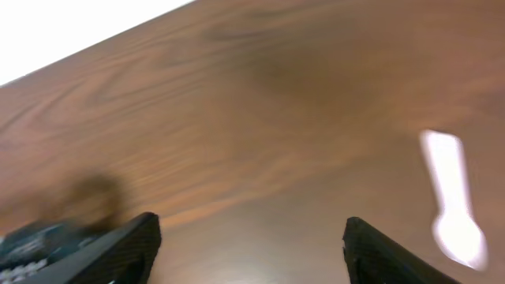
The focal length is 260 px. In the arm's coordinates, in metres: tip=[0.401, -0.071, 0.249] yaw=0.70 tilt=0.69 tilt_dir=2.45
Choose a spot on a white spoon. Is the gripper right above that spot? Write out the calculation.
White spoon: pixel (458, 235)
Where the gripper would land: (280, 213)
Error right in the image ≈ 0.216 m
Error up in the image ≈ -0.025 m
Image right, in the arm's axes = (cos(yaw), sin(yaw)) = (cos(0.70), sin(0.70)) = (0.765, 0.644)
Image up, in the arm's axes = (-sin(yaw), cos(yaw)) = (-0.644, 0.765)
Move = error right × image right + error up × image up = 0.216 × (0.765, 0.644) + (-0.025) × (-0.644, 0.765) = (0.181, 0.120) m
Goal = tip + move = (0.401, -0.071) + (0.181, 0.120) = (0.582, 0.049) m
Distance to move = √(0.181² + 0.120²) = 0.217 m
Lined up (within 0.02 m)? 0.217 ≥ 0.02, so no
